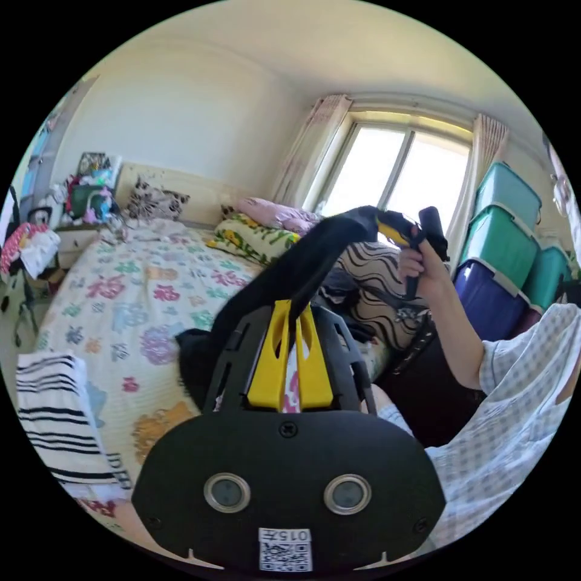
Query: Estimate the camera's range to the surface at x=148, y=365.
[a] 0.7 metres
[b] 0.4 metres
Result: [b] 0.4 metres
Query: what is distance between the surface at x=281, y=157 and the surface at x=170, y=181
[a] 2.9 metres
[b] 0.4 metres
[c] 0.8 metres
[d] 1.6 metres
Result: [d] 1.6 metres
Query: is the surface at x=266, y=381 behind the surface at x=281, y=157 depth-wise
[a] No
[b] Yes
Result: [a] No
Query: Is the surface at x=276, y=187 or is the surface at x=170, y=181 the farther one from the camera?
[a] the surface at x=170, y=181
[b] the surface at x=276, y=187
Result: [b] the surface at x=276, y=187
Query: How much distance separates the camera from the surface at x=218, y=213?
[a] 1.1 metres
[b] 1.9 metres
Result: [b] 1.9 metres
